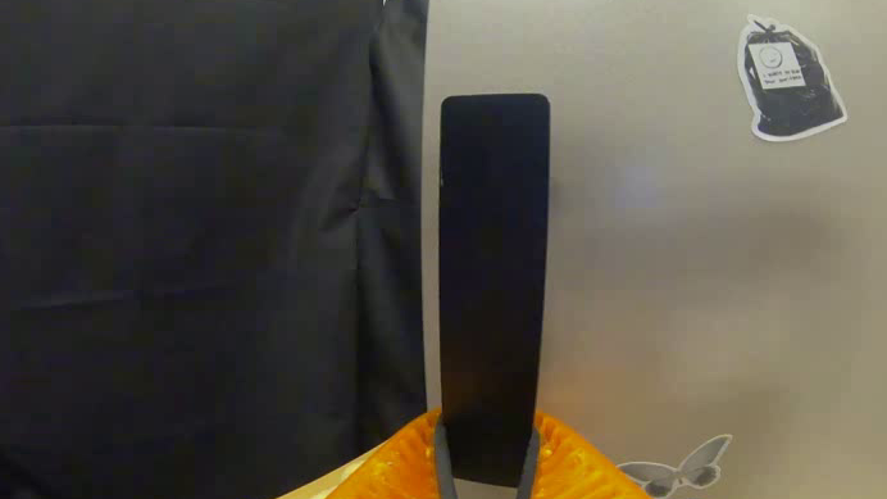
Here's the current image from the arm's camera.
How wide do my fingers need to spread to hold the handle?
It measures about 32 mm.
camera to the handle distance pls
It's roughly 123 mm from the lens.
